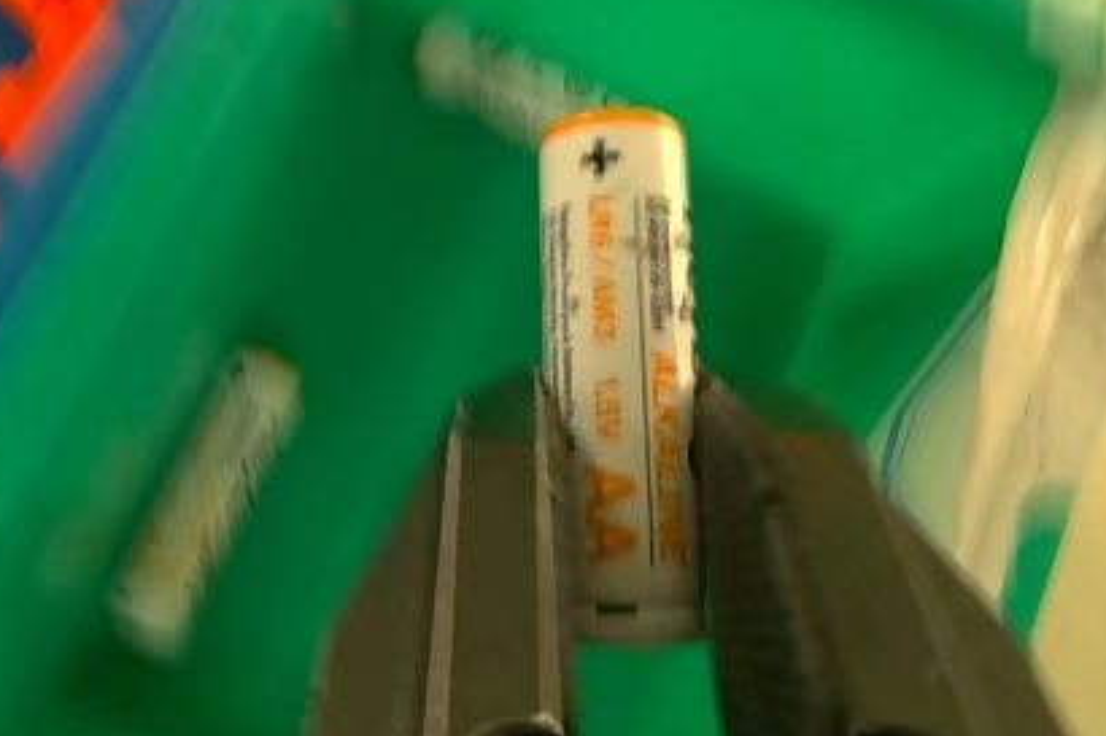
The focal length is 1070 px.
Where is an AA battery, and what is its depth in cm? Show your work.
Position in the image: (616, 373)
Opposite edges: (614, 108), (626, 642)
Size in the image = √((626 − 614)² + (642 − 108)²) = 534 px
Physical size ≈ 4.8 cm
Depth = focal length × physical size ÷ size in the image = 1070 × 4.8 ÷ 534 = 9.6 cm
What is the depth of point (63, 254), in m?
0.110
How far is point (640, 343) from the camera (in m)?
0.091
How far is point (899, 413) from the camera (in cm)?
15.3
